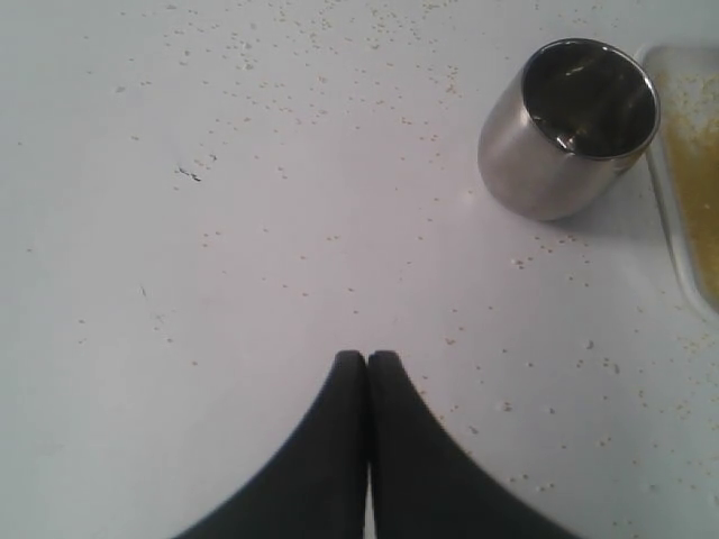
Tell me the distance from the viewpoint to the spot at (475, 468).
7.5 cm
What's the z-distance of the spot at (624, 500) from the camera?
25.9 cm
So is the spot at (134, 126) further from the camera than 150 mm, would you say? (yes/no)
yes
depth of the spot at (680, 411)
27.7 cm
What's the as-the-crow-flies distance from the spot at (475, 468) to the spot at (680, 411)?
25.4 cm
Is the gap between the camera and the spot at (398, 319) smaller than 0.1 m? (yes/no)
no
